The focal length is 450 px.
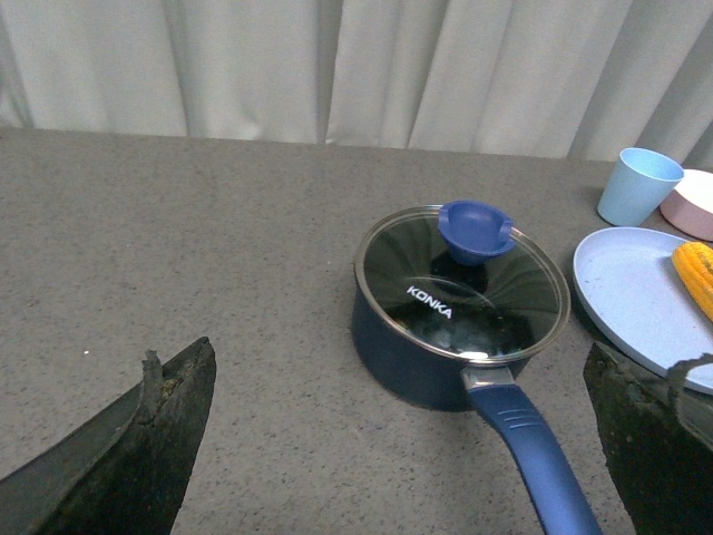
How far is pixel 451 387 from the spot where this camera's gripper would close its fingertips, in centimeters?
24.0

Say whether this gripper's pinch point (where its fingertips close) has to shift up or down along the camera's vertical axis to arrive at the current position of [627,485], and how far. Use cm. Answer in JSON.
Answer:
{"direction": "down", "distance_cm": 2.3}

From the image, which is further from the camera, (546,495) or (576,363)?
(576,363)

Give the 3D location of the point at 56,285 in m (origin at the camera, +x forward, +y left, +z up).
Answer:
(0.407, 0.277, -0.011)

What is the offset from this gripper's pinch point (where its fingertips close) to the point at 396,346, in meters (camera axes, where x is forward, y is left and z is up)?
(0.216, -0.018, -0.033)

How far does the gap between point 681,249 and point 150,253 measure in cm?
57.5

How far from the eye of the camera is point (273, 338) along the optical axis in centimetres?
39.0

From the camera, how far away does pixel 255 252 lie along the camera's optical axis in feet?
1.539

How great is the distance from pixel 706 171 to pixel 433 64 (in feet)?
1.719

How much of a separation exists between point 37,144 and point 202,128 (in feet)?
0.681

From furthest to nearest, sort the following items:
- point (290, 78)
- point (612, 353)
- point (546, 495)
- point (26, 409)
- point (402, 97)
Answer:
point (402, 97) > point (290, 78) > point (26, 409) > point (546, 495) > point (612, 353)

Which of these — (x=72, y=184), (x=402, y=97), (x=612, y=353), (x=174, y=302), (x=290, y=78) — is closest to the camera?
(x=612, y=353)

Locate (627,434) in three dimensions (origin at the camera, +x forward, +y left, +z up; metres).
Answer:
(0.085, -0.052, -0.031)

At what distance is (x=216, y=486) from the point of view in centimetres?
29.6

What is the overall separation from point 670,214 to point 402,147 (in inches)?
14.93

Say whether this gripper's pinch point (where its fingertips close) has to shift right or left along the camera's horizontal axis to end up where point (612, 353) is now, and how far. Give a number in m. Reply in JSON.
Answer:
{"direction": "right", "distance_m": 0.043}

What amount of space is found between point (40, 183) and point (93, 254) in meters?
0.156

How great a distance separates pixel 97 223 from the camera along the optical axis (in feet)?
1.558

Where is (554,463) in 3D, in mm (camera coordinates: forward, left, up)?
(240, -108, -102)

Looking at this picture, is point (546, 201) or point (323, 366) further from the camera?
point (546, 201)

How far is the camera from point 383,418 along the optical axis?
1.141ft

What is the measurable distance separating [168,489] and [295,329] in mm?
321

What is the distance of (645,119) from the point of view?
0.672 metres

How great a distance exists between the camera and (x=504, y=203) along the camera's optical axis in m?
0.596

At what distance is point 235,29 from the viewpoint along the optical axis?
0.538 meters

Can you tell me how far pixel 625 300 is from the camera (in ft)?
1.553
